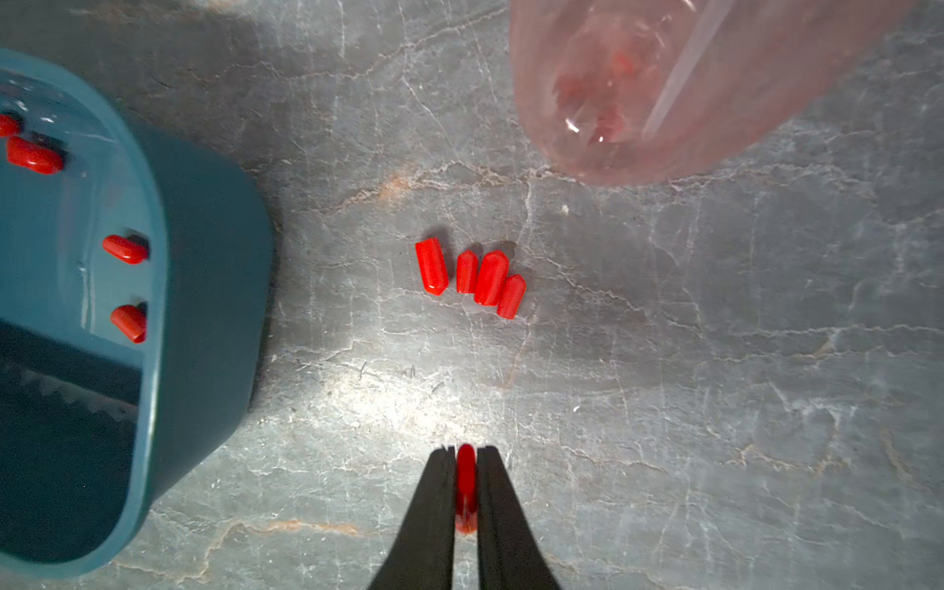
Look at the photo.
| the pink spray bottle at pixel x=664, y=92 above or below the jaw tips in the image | above |
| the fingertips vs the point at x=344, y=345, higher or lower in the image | lower |
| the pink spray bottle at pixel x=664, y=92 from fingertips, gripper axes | 0.079 m to the right, 0.093 m up and 0.089 m forward |
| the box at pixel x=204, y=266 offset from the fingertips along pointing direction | 0.041 m |
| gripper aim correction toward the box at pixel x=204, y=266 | 0.091 m to the left and 0.043 m up |
